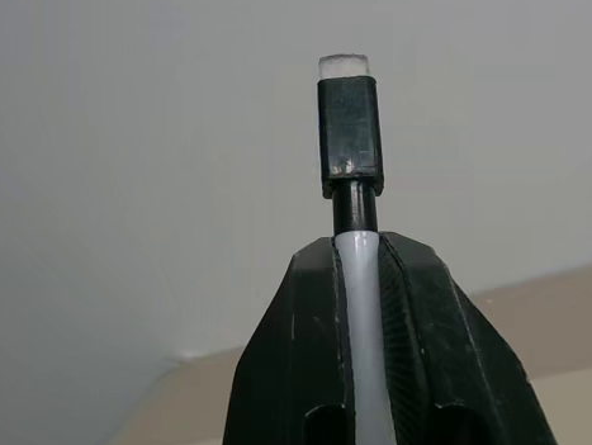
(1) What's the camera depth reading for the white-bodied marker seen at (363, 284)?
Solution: 9.4 cm
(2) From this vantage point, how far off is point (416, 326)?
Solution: 6.6 cm
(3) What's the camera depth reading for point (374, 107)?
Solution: 11.4 cm
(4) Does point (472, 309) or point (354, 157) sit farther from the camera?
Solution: point (354, 157)
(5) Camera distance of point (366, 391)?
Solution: 8.3 cm
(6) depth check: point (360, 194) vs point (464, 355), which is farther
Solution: point (360, 194)
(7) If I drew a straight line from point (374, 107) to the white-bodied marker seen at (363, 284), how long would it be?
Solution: 4.4 cm
